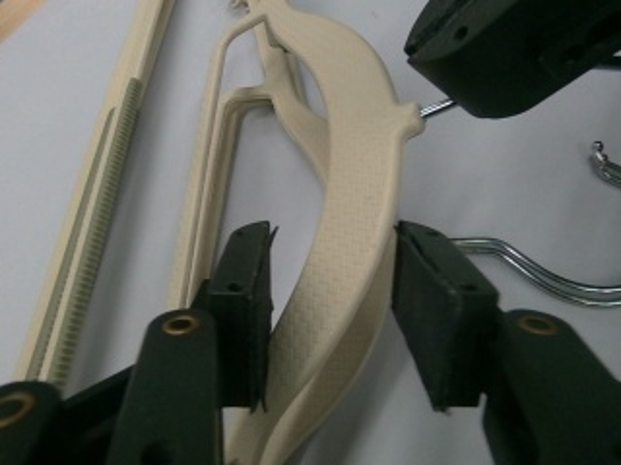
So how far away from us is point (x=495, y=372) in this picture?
Approx. 6.6 centimeters
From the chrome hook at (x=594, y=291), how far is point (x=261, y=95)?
Approx. 14.2 centimeters
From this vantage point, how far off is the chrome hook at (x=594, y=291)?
Approx. 12.6 centimeters
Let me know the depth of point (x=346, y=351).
Approx. 11.6 centimeters
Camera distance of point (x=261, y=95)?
Approx. 18.3 centimeters
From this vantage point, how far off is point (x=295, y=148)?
Approx. 17.2 centimeters
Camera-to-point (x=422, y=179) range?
Approx. 15.4 centimeters
